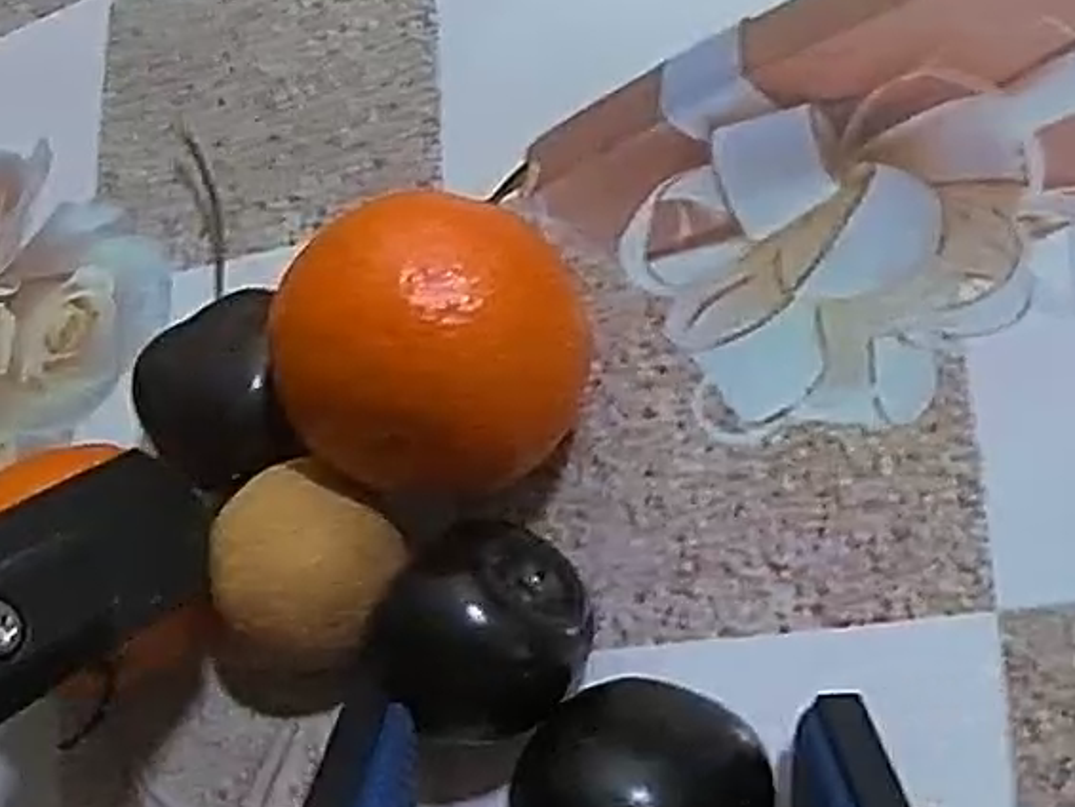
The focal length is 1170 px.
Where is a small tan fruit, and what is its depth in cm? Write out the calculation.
Position in the image: (307, 558)
Endpoints: (221, 508), (367, 622)
Size in pixels = sqrt((367 - 221)^2 + (622 - 508)^2) = 185 px
Physical size: about 2.3 cm
Distance = focal length * physical size / size in pixels = 1170 * 2.3 / 185 = 14.5 cm
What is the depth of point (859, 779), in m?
0.101
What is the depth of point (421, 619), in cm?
12.6
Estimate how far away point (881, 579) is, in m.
0.132
